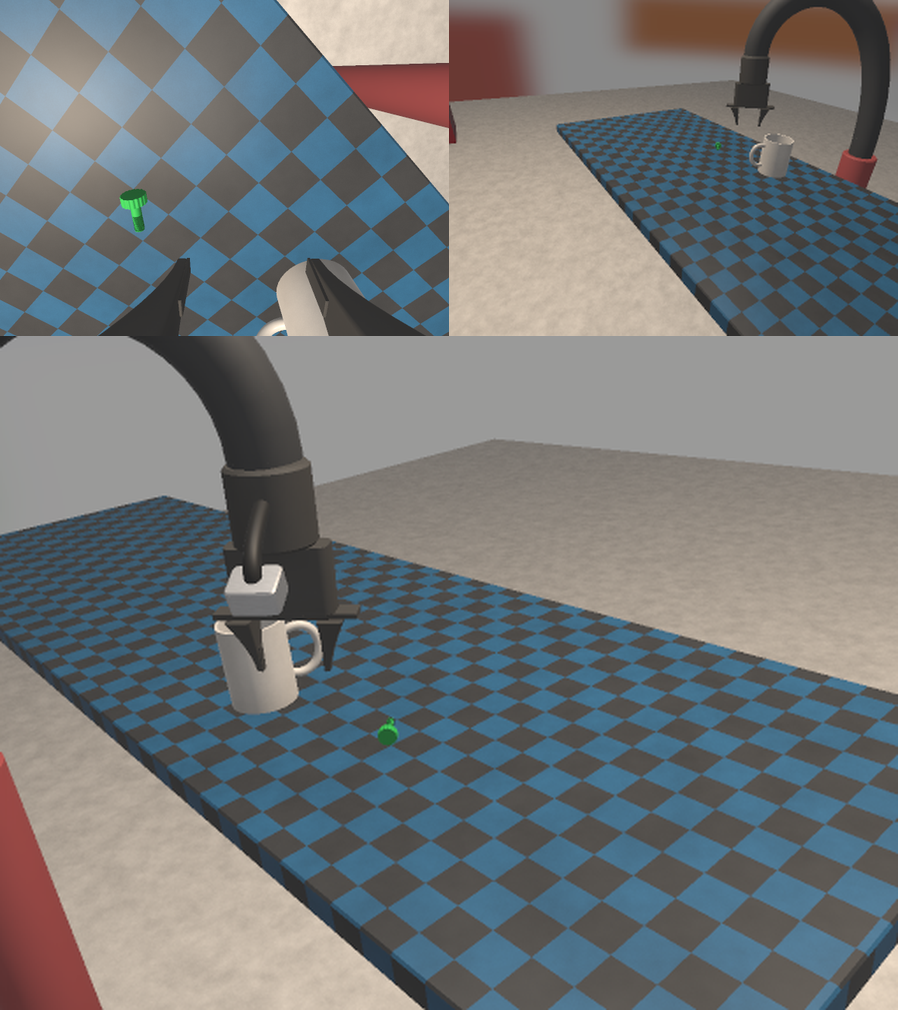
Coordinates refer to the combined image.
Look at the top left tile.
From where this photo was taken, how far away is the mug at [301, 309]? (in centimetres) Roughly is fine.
The camera is 20 centimetres from the mug at [301, 309].

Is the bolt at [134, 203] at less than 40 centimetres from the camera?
Yep

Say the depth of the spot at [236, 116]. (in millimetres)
Maybe 182 millimetres.

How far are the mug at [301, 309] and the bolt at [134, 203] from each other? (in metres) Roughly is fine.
The distance is about 0.15 metres.

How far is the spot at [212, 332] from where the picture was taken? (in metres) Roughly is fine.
Roughly 0.26 metres.

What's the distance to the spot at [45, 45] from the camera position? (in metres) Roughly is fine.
Maybe 0.16 metres.

